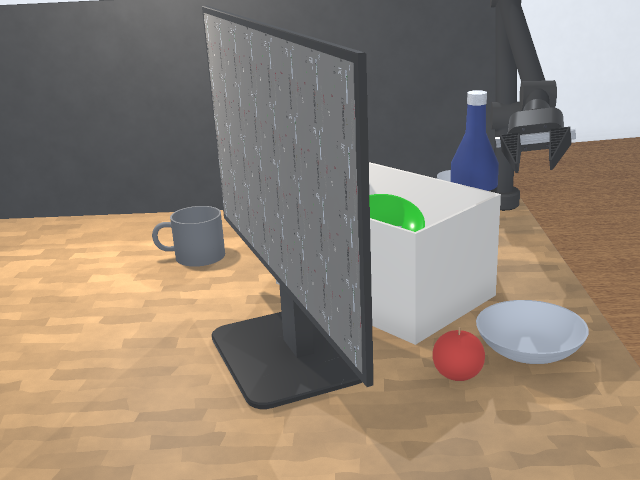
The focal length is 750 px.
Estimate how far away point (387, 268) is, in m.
1.048
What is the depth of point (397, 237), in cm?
101.5
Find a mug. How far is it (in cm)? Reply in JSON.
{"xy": [194, 236], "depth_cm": 131.3}
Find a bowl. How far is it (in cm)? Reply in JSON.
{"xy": [532, 330], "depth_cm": 106.3}
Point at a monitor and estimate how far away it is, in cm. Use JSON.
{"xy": [294, 204], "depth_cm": 87.0}
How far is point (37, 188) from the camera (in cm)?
179.8
